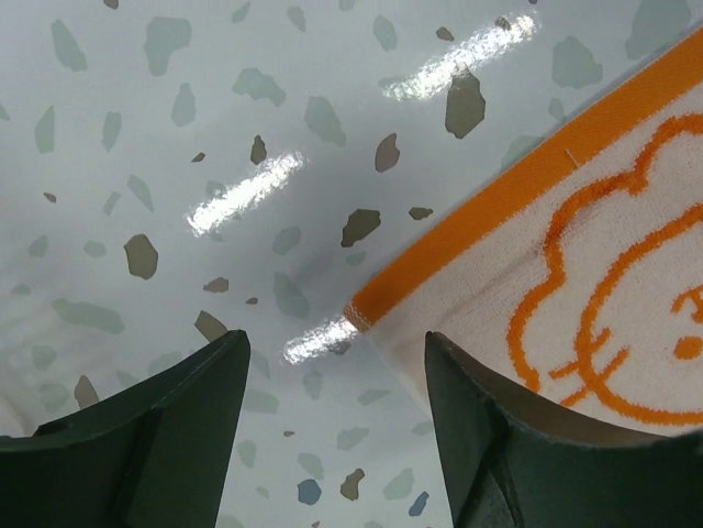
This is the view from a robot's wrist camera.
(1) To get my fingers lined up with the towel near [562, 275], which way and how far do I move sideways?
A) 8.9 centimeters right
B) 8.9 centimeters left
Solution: A
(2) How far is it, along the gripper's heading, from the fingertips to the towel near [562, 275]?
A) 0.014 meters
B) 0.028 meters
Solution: B
